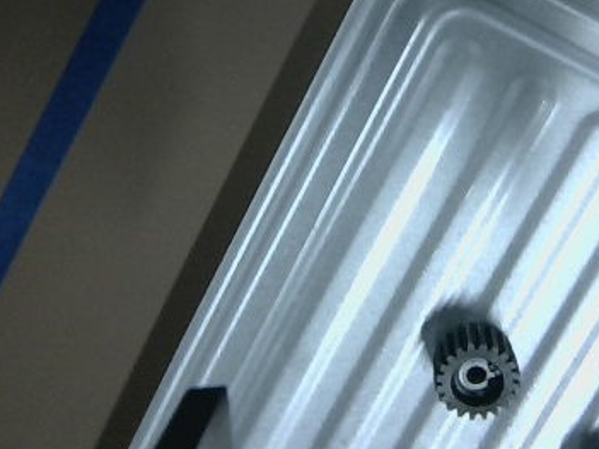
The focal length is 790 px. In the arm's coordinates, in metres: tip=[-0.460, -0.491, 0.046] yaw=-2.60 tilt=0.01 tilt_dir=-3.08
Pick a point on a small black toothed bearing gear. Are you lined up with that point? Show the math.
Small black toothed bearing gear: pixel (478, 378)
Spot straight below the gripper: (452, 316)
Gap right in the image ≈ 0.006 m
Gap up in the image ≈ -0.015 m
Image right, in the arm's axes = (cos(yaw), sin(yaw)) = (cos(-2.60), sin(-2.60)) = (-0.857, -0.516)
Image up, in the arm's axes = (-sin(yaw), cos(yaw)) = (0.516, -0.857)
Move = gap right × image right + gap up × image up = 0.006 × (-0.857, -0.516) + (-0.015) × (0.516, -0.857) = (-0.013, 0.010) m
New position = tip + move = (-0.460, -0.491) + (-0.013, 0.010) = (-0.473, -0.481) m
Length of the move = √((-0.013)² + 0.010²) = 0.016 m
Lined up (within 0.02 m)? 0.016 < 0.02, so yes
